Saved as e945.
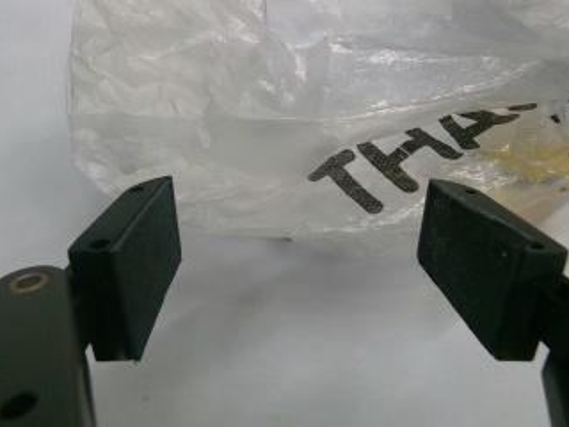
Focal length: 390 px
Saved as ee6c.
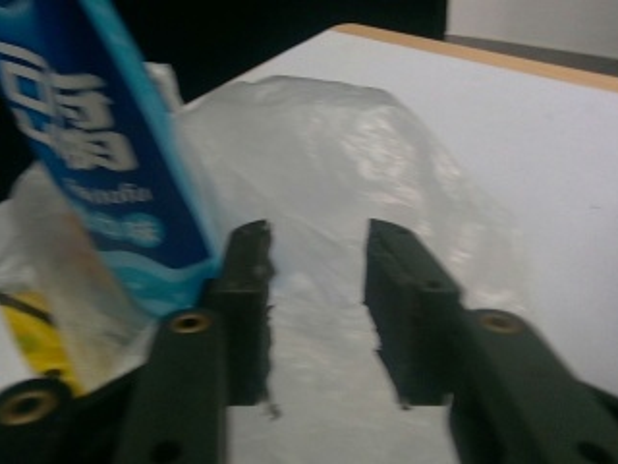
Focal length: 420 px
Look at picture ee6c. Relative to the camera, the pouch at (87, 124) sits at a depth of 0.12 m.
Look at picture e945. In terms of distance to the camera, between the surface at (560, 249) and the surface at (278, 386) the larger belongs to the surface at (278, 386).
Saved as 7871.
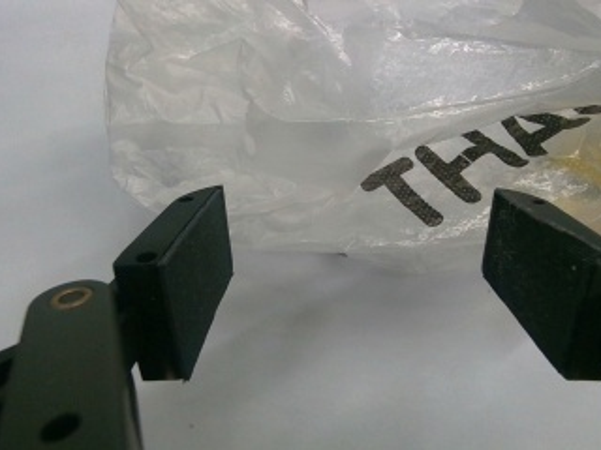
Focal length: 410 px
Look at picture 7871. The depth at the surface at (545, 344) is 0.08 m.
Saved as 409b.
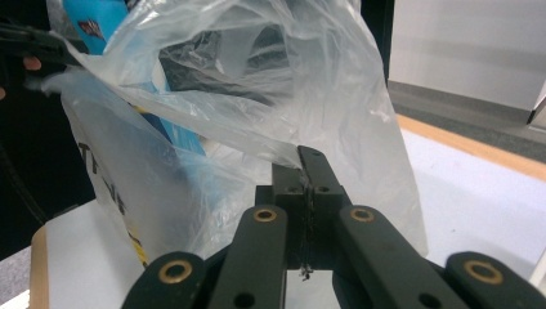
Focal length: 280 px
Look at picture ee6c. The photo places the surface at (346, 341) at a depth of 0.21 m.
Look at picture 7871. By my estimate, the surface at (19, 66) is 0.20 m from the camera.
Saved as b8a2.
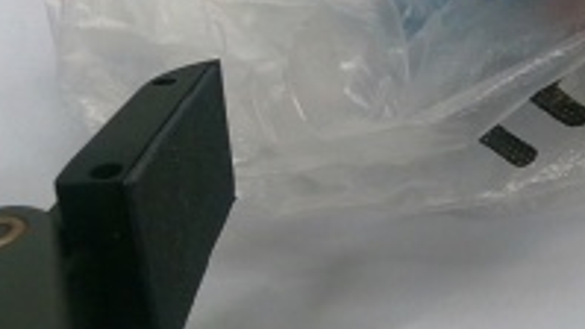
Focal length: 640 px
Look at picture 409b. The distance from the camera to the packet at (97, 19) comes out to 0.19 m.
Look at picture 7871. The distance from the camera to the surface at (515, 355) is 0.14 m.
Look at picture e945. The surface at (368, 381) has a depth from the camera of 0.13 m.
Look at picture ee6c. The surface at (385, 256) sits 0.09 m from the camera.
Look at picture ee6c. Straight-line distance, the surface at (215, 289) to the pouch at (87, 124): 0.08 m.
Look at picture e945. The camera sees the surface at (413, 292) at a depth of 0.16 m.
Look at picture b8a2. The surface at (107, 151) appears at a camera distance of 0.08 m.
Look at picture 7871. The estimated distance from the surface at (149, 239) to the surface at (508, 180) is 0.14 m.
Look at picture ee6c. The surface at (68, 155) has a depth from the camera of 0.14 m.
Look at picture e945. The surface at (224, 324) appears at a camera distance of 0.14 m.
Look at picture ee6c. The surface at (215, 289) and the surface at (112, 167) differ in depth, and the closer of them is the surface at (215, 289).
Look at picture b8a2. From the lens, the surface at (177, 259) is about 0.09 m away.
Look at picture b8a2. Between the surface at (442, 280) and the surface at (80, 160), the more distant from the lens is the surface at (442, 280).
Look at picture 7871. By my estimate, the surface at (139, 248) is 0.08 m from the camera.
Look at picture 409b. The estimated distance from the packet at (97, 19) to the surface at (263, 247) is 0.21 m.
